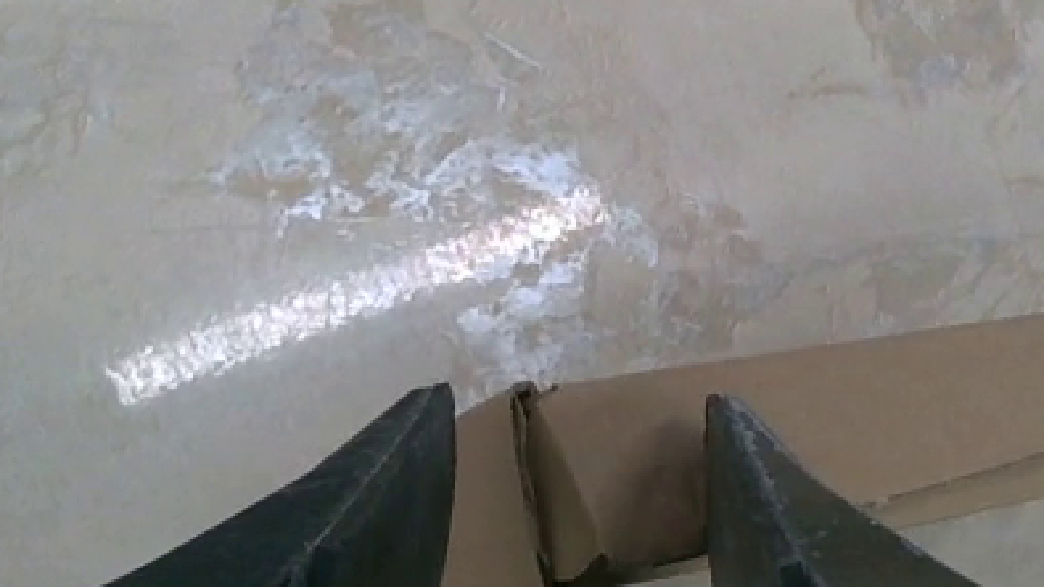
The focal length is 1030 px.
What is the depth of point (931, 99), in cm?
37.7
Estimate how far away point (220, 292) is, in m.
0.26
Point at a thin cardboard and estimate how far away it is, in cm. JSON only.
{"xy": [966, 419], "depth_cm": 17.5}
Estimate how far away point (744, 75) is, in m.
0.34
